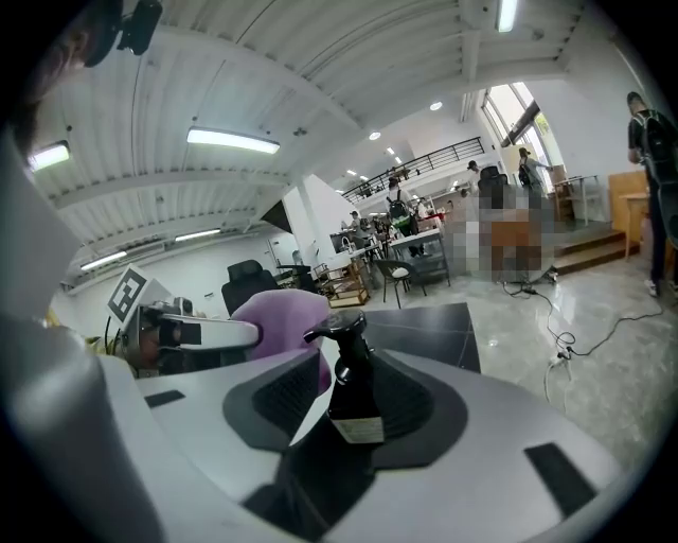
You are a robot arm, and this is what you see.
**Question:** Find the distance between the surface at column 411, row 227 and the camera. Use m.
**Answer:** 2.4 m

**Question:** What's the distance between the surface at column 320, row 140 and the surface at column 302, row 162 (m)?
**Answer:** 0.6 m

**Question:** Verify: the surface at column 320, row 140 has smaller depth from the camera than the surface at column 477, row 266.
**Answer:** no

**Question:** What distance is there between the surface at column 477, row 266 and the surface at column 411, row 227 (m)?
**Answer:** 1.2 m

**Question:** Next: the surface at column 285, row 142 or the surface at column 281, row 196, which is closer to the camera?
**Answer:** the surface at column 285, row 142

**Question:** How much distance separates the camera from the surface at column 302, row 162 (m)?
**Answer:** 2.9 m

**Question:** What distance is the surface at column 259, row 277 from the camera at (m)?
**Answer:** 1.5 m

